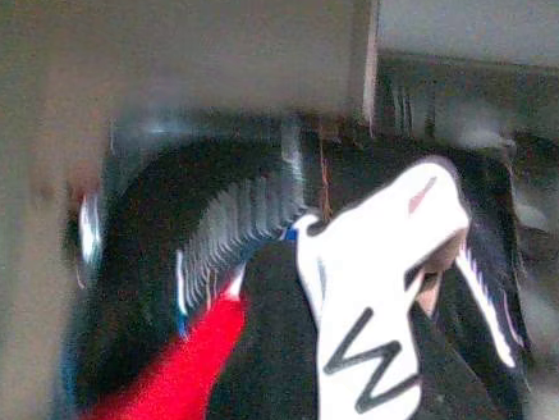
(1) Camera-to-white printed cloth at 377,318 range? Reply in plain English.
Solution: Measured from the camera, the white printed cloth at 377,318 is 0.065 m away.
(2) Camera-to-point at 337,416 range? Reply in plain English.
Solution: Measured from the camera, the point at 337,416 is 0.058 m away.
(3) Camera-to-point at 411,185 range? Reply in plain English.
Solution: Measured from the camera, the point at 411,185 is 0.090 m away.
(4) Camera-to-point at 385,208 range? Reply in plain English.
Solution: Measured from the camera, the point at 385,208 is 0.084 m away.
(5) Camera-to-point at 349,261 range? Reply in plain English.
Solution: Measured from the camera, the point at 349,261 is 0.073 m away.
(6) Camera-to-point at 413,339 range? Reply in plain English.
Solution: Measured from the camera, the point at 413,339 is 0.064 m away.
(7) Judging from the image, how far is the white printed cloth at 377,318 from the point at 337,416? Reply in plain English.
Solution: The distance of the white printed cloth at 377,318 from the point at 337,416 is about 0.013 m.
